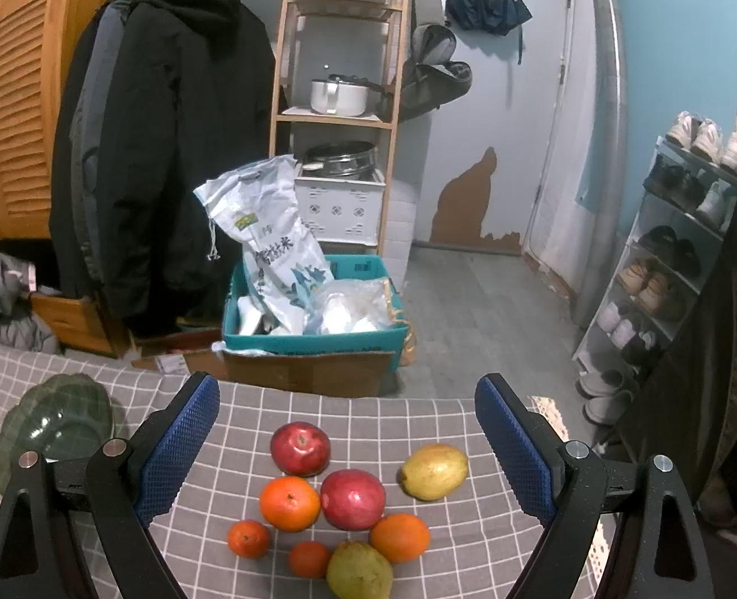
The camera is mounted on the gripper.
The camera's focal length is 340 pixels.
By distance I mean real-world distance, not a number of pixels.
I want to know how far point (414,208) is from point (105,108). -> 1.010 metres.
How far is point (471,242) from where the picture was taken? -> 1.840 metres.
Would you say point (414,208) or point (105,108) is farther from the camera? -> Point (414,208).
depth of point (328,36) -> 0.823 metres.
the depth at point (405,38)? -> 0.658 metres.
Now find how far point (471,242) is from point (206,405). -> 1.883 metres.
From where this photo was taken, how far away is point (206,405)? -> 0.099 metres.
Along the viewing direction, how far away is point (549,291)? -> 1.602 metres.
